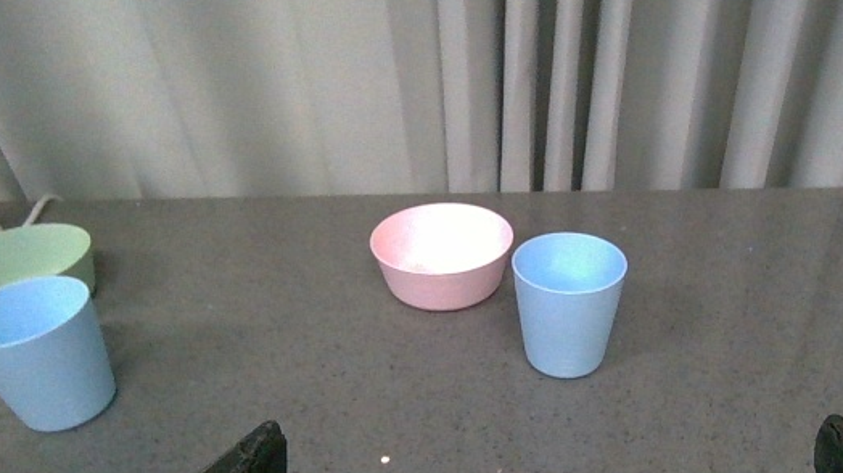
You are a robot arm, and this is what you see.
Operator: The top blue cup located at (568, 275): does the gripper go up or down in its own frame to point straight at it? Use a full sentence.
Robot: To aim directly at the top blue cup located at (568, 275), the end effector must shift, in its own frame, down.
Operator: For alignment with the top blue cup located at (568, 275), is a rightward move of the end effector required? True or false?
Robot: True
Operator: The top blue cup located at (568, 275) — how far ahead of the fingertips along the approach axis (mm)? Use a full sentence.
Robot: In the gripper's forward direction, the gap from the tips to the top blue cup located at (568, 275) measures 336 mm.
